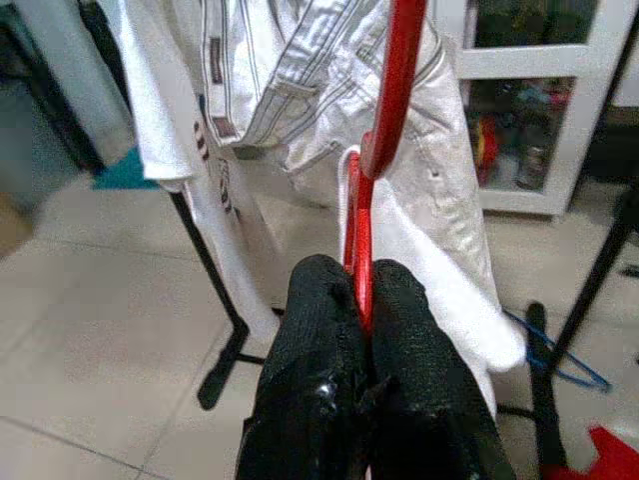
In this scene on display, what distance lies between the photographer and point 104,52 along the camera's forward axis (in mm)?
534

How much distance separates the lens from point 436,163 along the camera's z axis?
0.390m

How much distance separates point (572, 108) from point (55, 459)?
134.6 cm

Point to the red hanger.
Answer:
(383, 110)

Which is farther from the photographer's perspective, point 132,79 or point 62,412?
point 62,412

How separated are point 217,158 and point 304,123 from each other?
5.03 inches

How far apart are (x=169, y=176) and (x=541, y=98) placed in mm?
871

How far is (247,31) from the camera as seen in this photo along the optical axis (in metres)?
0.496

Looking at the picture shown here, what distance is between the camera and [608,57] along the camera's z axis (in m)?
0.794

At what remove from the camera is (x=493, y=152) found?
1010 millimetres

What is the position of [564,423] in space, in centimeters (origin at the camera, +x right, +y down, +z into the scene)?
(46.9, 35.2, 74.6)

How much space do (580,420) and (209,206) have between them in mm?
781

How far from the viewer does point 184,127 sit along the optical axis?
1.350 ft

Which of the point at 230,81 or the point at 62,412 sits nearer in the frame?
the point at 230,81

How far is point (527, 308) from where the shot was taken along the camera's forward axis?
0.927m

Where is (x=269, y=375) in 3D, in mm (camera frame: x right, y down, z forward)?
(-7, 22, 63)

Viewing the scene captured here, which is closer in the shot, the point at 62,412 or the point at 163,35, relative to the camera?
the point at 163,35

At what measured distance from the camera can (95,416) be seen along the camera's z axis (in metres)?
0.898
